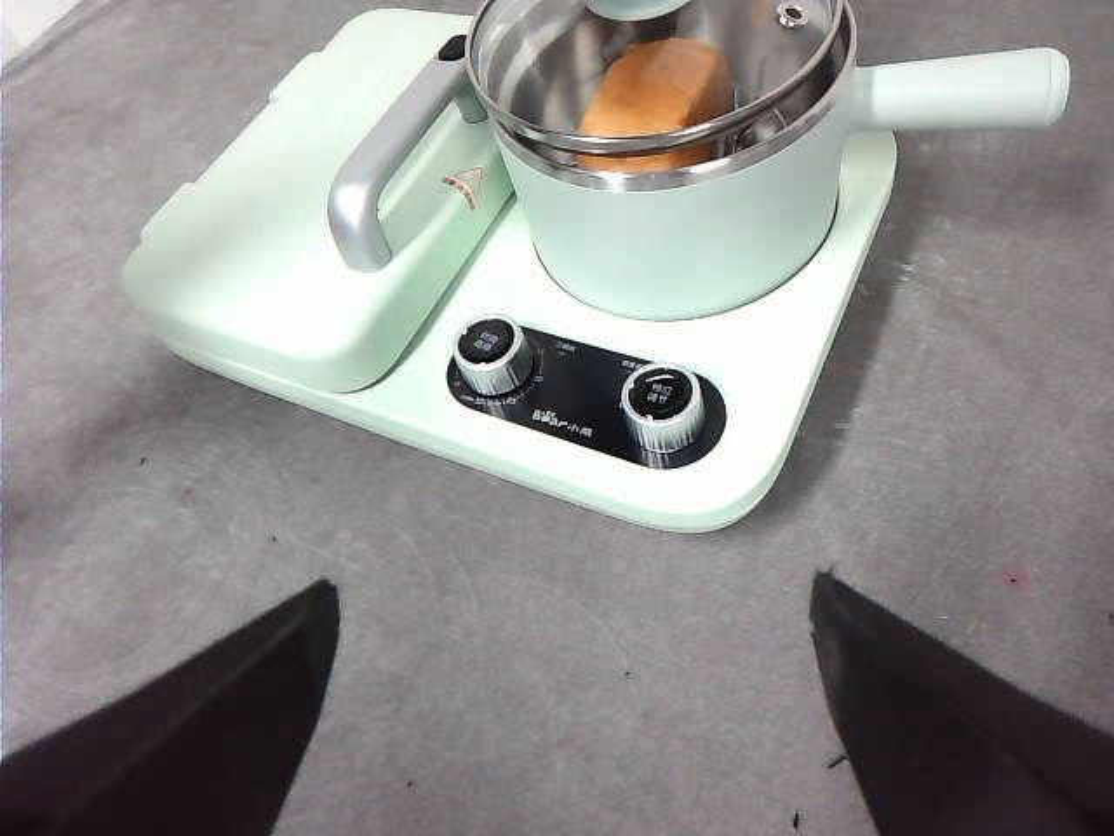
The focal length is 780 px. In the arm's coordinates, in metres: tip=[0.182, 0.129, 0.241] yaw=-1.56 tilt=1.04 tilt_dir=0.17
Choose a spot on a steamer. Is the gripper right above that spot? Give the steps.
Steamer: pixel (697, 229)
Spot straight below the gripper: below the image
Gap right in the image ~ 0.024 m
Gap up in the image ~ 0.200 m
Image right, in the arm's axes = (cos(yaw), sin(yaw)) = (cos(-1.56), sin(-1.56)) = (0.011, -1.000)
Image up, in the arm's axes = (-sin(yaw), cos(yaw)) = (1.000, 0.011)
Move = gap right * image right + gap up * image up = 0.024 * (0.011, -1.000) + 0.200 * (1.000, 0.011) = (0.200, -0.022) m
Target = tip + move = (0.182, 0.129) + (0.200, -0.022) = (0.382, 0.107) m
Distance to move = sqrt(0.200**2 + (-0.022)**2) = 0.201 m
Lined up (within 0.02 m)? 0.201 >= 0.02, so no
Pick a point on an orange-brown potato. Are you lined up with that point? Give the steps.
Orange-brown potato: pixel (653, 91)
Spot straight below the gripper: below the image
Gap right in the image ~ 0.016 m
Gap up in the image ~ 0.249 m
Image right, in the arm's axes = (cos(yaw), sin(yaw)) = (cos(-1.56), sin(-1.56)) = (0.011, -1.000)
Image up, in the arm's axes = (-sin(yaw), cos(yaw)) = (1.000, 0.011)
Move = gap right * image right + gap up * image up = 0.016 * (0.011, -1.000) + 0.249 * (1.000, 0.011) = (0.249, -0.013) m
Target = tip + move = (0.182, 0.129) + (0.249, -0.013) = (0.431, 0.116) m
Distance to move = sqrt(0.249**2 + (-0.013)**2) = 0.249 m
Lined up (within 0.02 m)? 0.249 >= 0.02, so no
